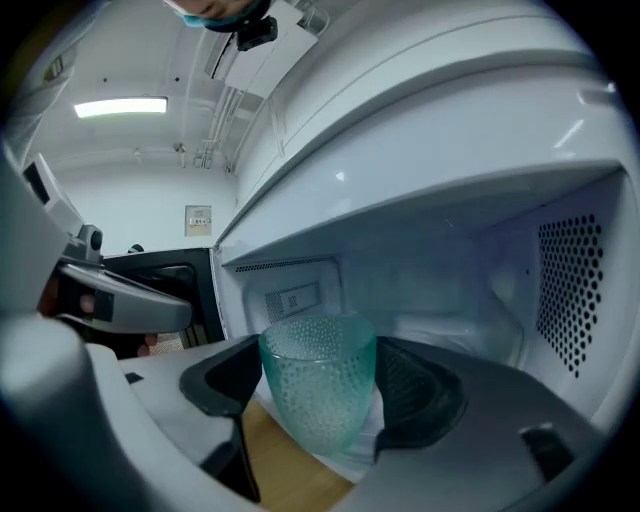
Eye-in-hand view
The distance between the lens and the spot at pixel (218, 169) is 2.13 meters.
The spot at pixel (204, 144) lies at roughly 1.58 meters from the camera.
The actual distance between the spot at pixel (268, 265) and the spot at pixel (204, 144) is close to 2.67 meters.
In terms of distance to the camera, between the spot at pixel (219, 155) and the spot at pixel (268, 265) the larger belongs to the spot at pixel (219, 155).
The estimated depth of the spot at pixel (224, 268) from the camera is 0.18 meters.
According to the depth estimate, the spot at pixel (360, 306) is 0.34 meters from the camera.
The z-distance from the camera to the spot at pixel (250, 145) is 1.79 meters.
